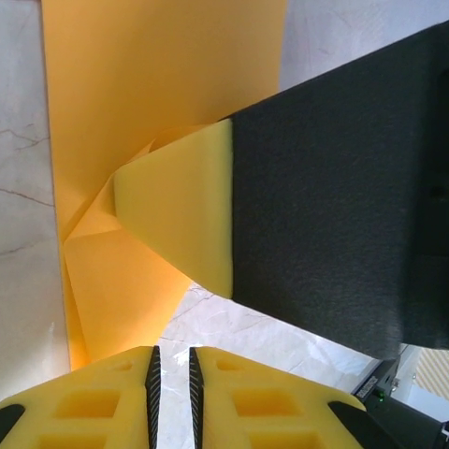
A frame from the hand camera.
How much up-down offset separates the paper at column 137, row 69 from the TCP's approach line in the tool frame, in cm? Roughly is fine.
7 centimeters up
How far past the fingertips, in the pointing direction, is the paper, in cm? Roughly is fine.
about 4 centimeters
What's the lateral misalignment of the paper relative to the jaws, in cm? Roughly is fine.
1 centimeter to the left
